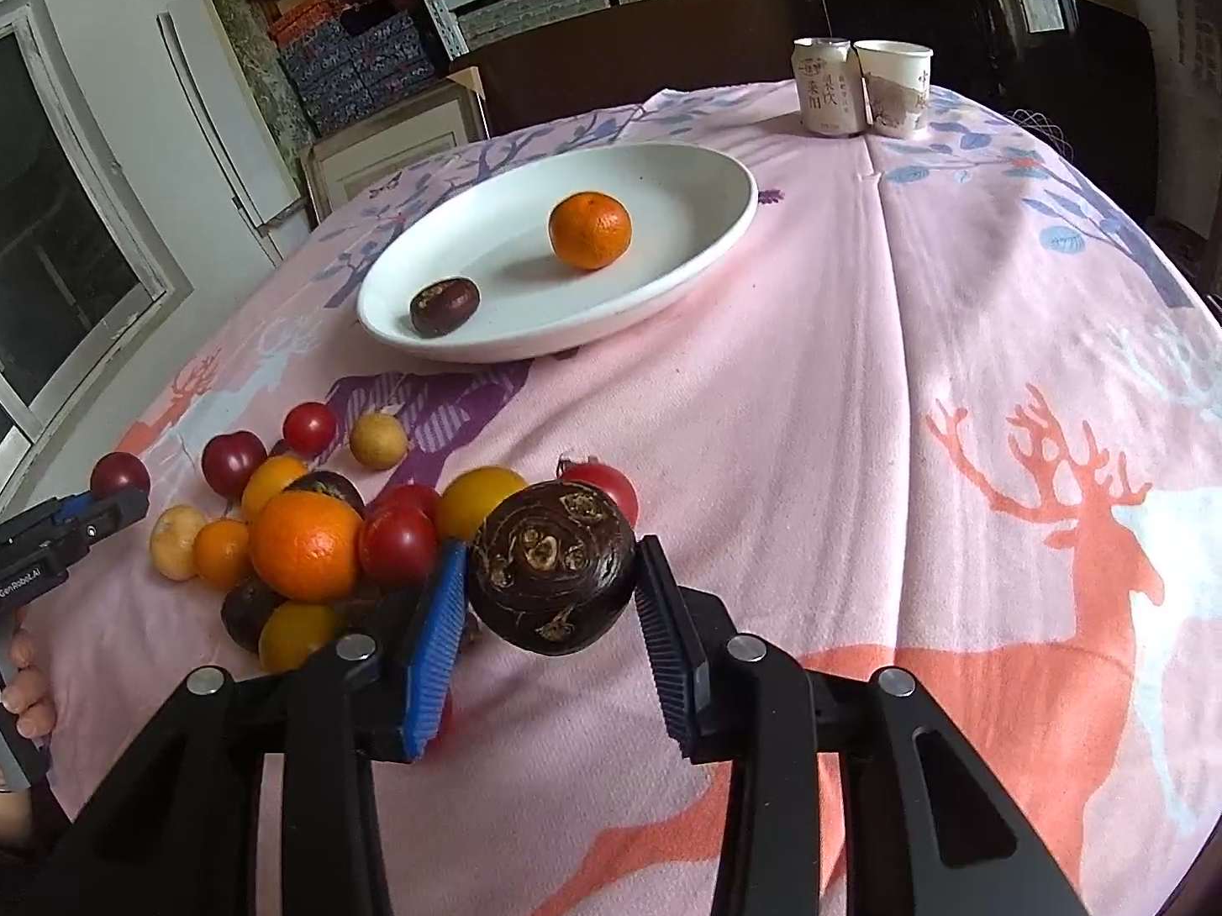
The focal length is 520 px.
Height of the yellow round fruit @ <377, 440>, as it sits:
0.020 metres
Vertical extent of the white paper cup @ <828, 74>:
0.087 metres
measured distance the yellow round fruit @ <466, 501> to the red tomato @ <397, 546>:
0.026 metres
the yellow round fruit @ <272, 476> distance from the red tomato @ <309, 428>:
0.044 metres
